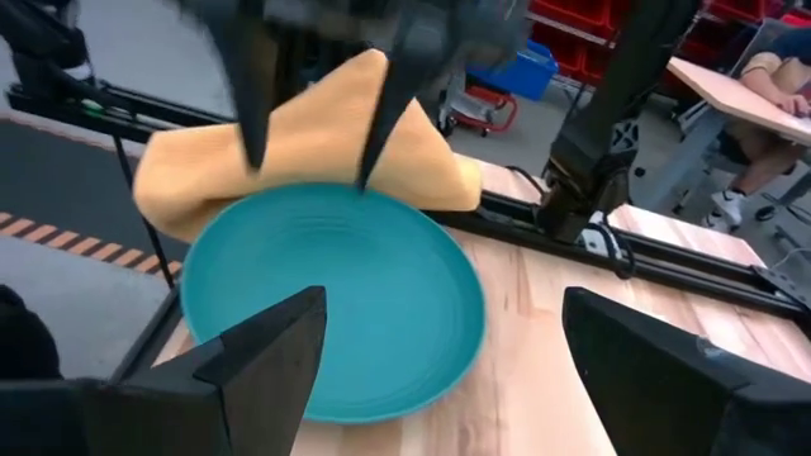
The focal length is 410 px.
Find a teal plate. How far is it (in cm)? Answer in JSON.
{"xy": [306, 234], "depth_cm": 39.6}
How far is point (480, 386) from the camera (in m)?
0.34
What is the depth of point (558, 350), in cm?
39.5
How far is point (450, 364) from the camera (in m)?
0.33
